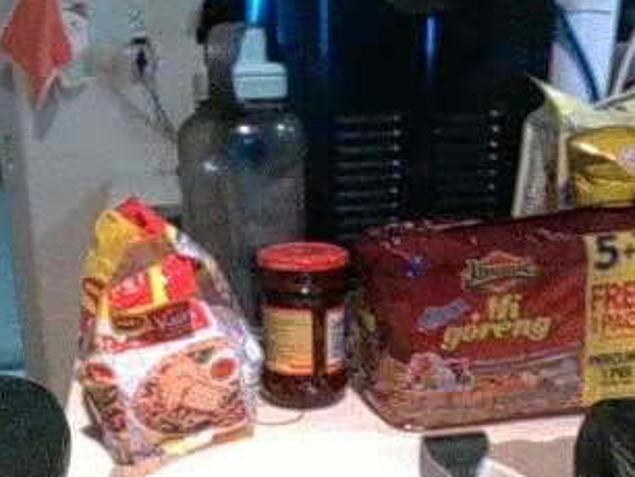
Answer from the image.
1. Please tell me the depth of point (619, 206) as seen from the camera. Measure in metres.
0.594 metres
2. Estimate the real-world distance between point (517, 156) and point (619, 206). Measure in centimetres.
17.7 centimetres
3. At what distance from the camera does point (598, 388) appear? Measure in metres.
0.568 metres
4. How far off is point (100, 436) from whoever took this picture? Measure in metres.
0.538 metres
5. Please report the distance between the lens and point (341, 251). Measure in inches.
23.3 inches
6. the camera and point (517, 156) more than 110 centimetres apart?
No
